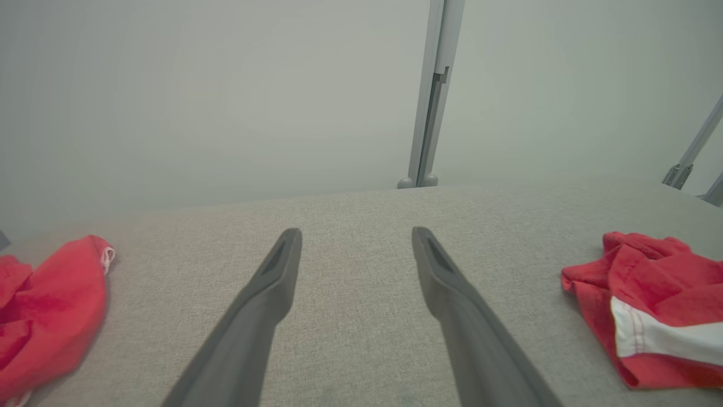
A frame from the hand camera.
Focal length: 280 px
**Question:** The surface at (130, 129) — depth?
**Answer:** 53.0 cm.

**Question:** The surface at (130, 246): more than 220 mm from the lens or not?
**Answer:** Yes.

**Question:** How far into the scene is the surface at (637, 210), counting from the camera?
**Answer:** 38.5 cm.

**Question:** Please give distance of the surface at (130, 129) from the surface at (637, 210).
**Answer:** 88.1 cm.

